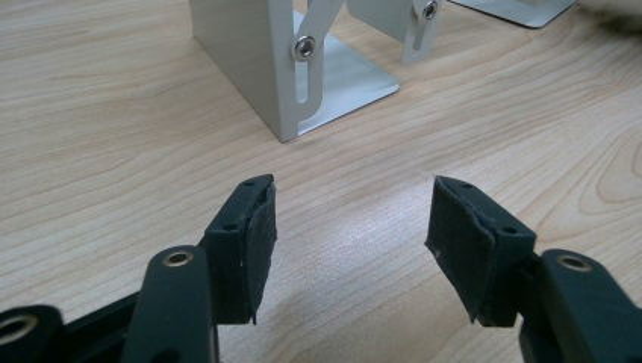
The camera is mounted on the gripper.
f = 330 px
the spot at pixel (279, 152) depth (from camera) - 16.7 cm.
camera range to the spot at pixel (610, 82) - 21.3 cm.
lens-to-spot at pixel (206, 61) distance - 22.0 cm.
